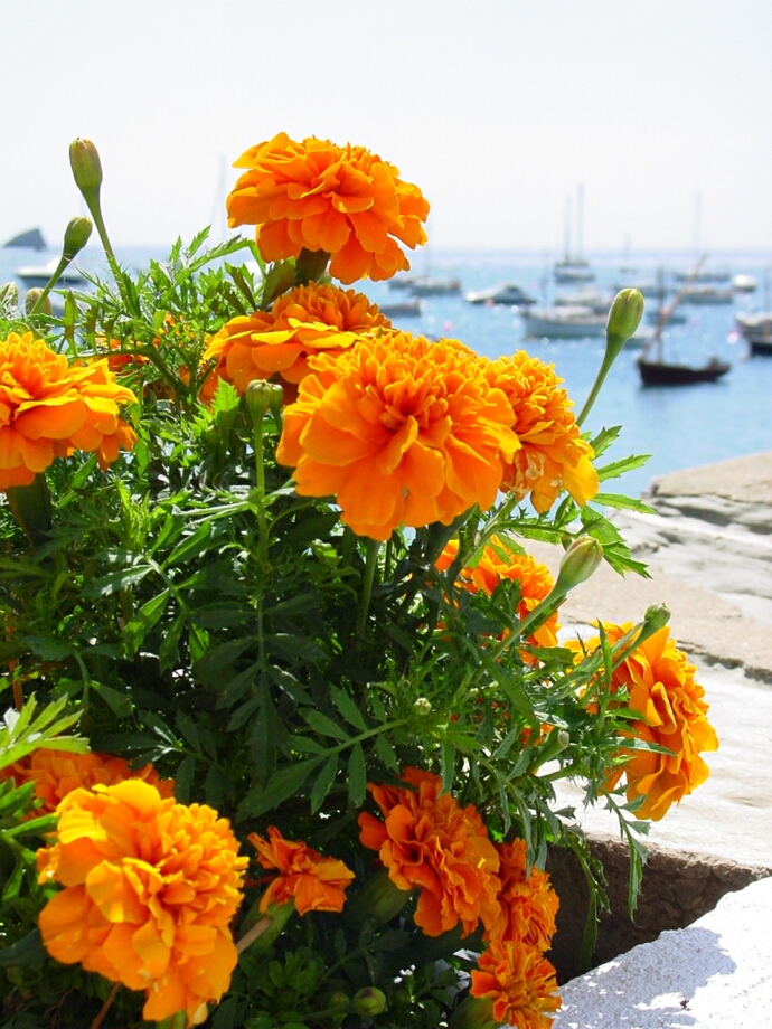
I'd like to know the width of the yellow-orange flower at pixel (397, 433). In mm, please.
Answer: Roughly 61 mm.
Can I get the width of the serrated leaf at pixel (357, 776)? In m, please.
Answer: Best guess: 0.005 m.
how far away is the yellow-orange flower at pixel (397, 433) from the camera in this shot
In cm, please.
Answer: Looks like 45.9 cm.
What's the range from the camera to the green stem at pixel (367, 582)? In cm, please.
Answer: I'd say 51.1 cm.
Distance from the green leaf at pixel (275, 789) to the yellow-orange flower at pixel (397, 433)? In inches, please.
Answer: Best guess: 4.4 in.
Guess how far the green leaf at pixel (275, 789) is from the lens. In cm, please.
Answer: About 49.8 cm from the camera.
